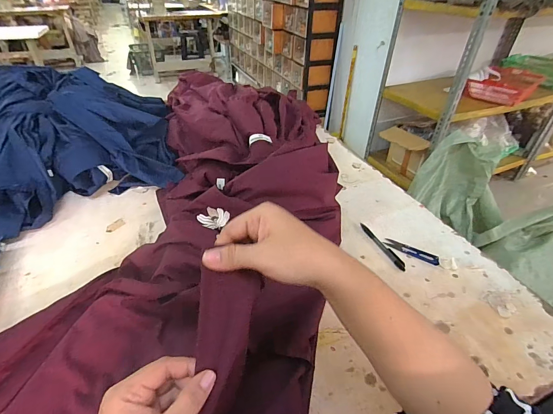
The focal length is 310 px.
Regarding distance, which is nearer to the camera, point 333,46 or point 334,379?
point 334,379

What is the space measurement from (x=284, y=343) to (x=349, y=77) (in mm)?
2058

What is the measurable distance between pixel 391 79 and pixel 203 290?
1.971 meters

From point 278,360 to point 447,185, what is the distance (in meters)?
0.815

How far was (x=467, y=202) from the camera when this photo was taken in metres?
0.969

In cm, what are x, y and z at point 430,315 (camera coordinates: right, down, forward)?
(25.5, 17.9, 51.1)

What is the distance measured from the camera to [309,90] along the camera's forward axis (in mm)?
2261

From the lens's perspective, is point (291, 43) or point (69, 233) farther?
point (291, 43)

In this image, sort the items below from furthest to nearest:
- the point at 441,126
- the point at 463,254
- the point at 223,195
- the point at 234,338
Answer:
1. the point at 441,126
2. the point at 463,254
3. the point at 223,195
4. the point at 234,338

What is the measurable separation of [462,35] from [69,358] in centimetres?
186.6

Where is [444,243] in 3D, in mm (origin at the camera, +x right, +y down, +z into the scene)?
(335, 72, 614)

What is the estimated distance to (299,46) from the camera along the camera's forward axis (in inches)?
84.97

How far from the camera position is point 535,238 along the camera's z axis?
0.893 m

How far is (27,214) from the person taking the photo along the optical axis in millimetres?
638

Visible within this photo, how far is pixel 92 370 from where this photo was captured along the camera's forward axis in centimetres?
41.2

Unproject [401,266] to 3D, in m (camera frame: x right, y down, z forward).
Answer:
(0.232, 0.110, 0.573)

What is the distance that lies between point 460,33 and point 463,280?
4.659 feet

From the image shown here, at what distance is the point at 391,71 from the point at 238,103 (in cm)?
150.4

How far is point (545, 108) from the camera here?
2.059m

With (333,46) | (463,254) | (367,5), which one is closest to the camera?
(463,254)

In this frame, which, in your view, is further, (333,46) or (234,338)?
(333,46)

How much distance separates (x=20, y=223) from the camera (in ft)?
2.070

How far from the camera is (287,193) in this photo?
53.4 cm
